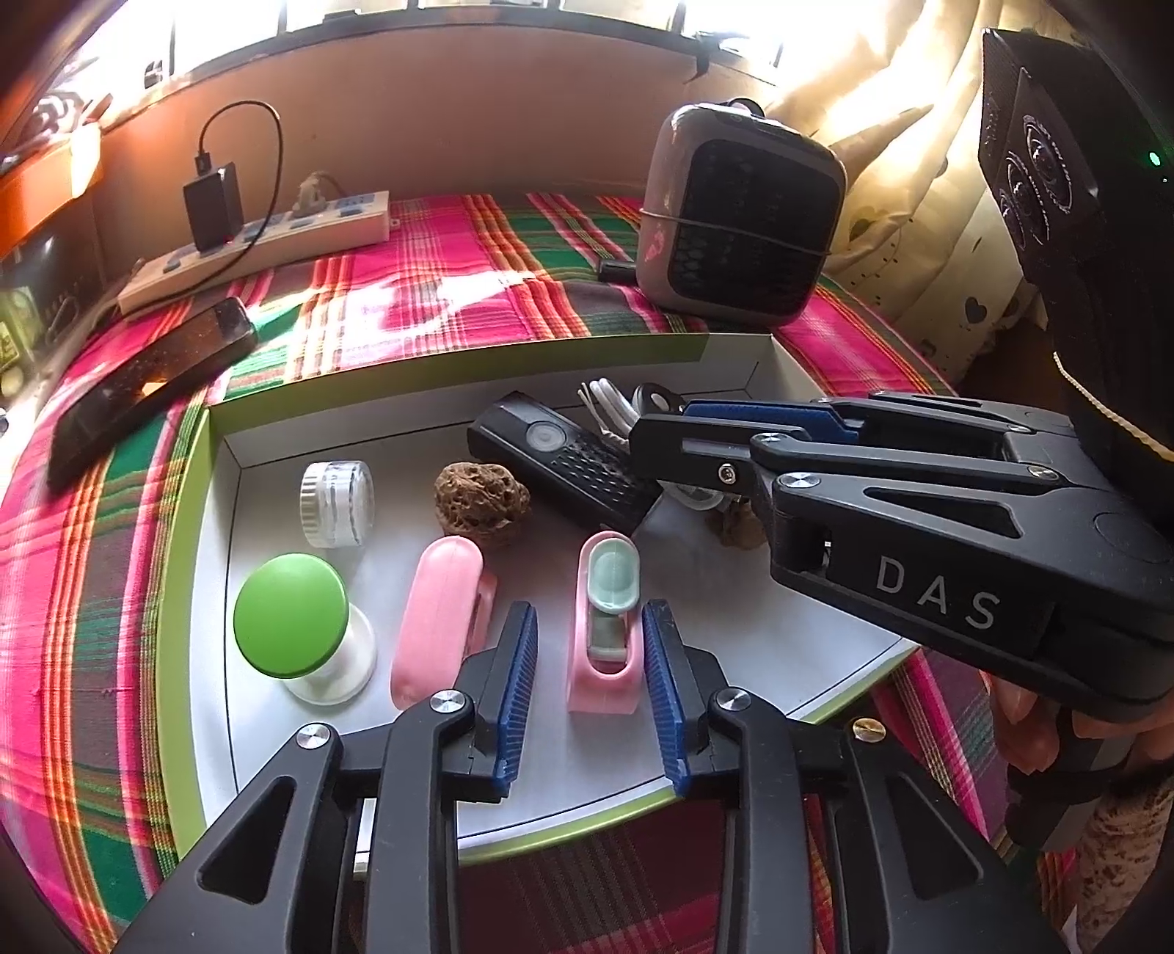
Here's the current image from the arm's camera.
The black phone seen at <213, 339> vs the black remote seen at <564, 465>, which is nearer the lens?
=> The black remote
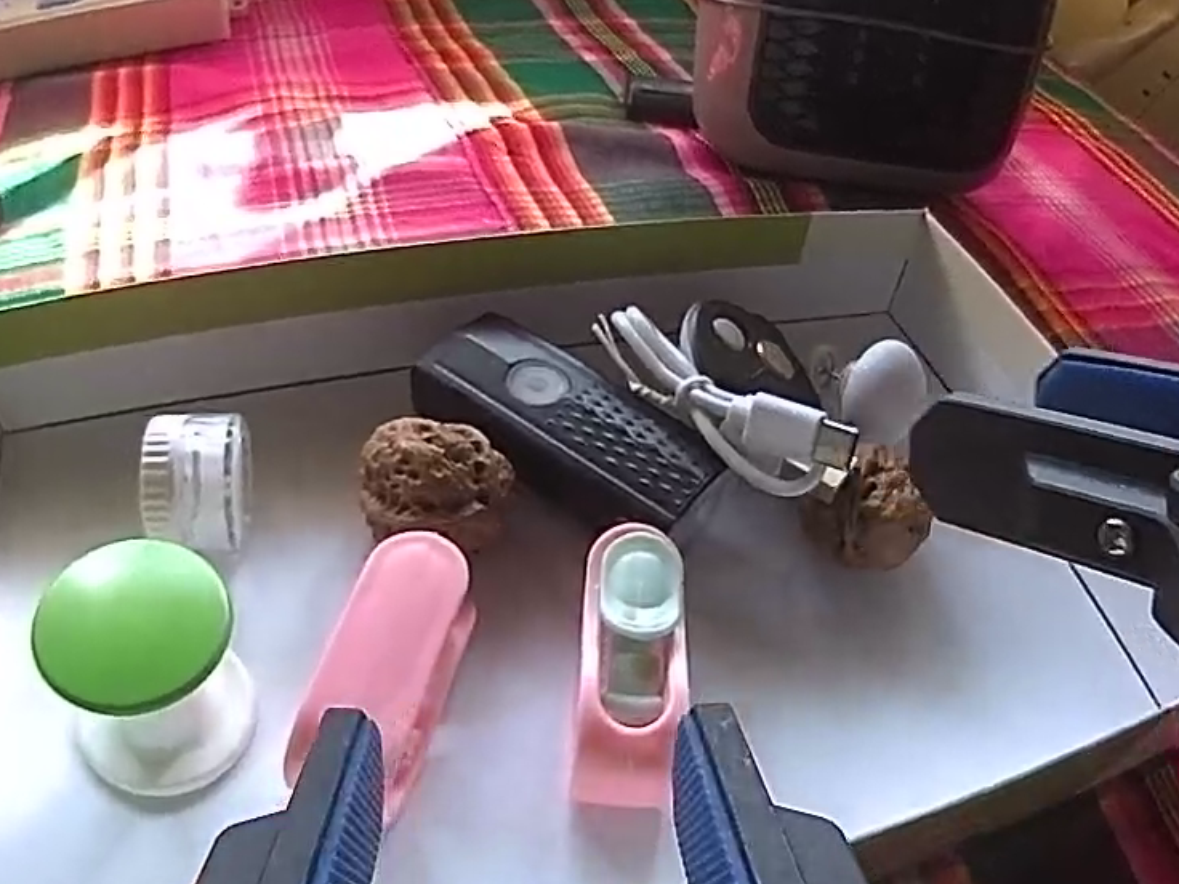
The pink clip seen at <404, 626> vs the black remote seen at <572, 439>, which is nearer the lens?
=> The pink clip
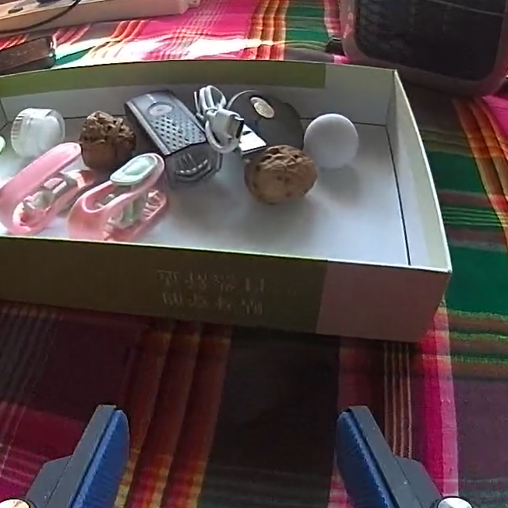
The green box seen at <207, 249> vs the brown ball seen at <280, 175>, which is nearer the lens?
=> The green box
